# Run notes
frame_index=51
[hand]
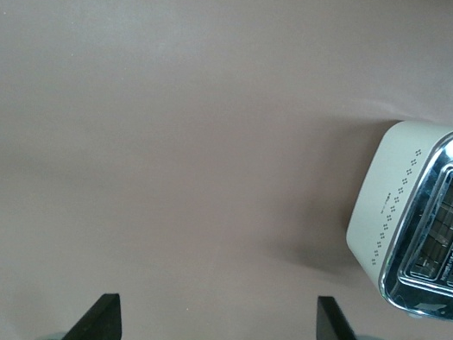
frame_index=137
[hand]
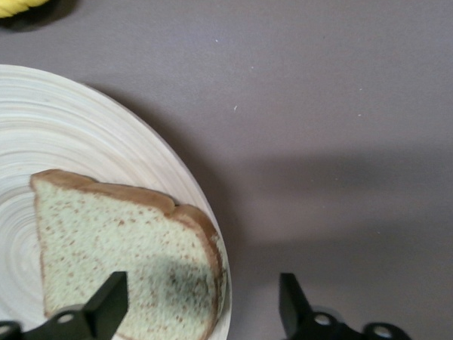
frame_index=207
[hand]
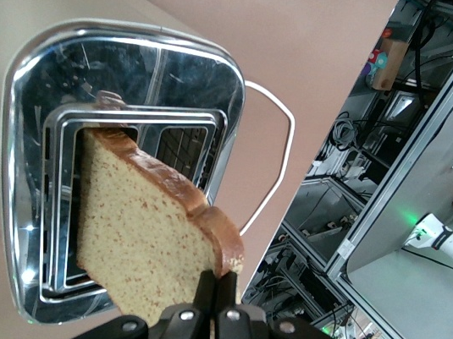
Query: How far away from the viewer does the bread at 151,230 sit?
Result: Approx. 0.177 m
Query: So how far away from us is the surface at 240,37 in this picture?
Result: Approx. 0.422 m
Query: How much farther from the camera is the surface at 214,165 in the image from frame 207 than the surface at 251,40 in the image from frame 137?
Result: 0.067 m
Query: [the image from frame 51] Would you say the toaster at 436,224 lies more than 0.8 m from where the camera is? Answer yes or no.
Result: No
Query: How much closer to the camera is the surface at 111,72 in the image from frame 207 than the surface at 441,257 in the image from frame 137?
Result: 0.030 m
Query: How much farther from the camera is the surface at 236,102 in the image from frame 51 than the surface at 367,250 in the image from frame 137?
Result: 0.339 m
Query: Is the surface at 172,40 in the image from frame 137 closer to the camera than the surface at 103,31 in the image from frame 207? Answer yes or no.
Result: No
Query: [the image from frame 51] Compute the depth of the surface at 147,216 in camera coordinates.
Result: Approx. 0.604 m
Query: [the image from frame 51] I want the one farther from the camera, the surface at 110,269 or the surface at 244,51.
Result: The surface at 110,269
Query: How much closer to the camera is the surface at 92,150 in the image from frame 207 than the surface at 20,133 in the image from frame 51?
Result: 0.393 m
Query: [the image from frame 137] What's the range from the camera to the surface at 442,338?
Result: Approx. 0.218 m
